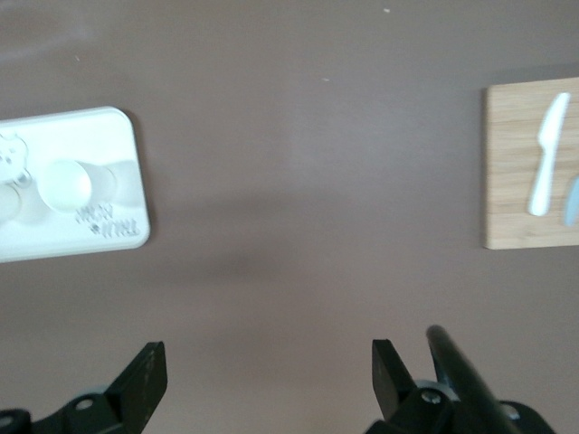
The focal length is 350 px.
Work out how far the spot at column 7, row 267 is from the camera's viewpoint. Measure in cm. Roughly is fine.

59 centimetres

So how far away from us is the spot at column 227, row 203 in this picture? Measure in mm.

552 millimetres

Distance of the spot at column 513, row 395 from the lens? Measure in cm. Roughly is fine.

57 centimetres

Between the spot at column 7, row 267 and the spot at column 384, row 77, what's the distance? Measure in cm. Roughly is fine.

69 centimetres

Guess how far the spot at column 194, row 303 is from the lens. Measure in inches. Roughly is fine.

23 inches

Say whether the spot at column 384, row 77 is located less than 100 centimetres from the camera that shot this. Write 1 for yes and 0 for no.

1

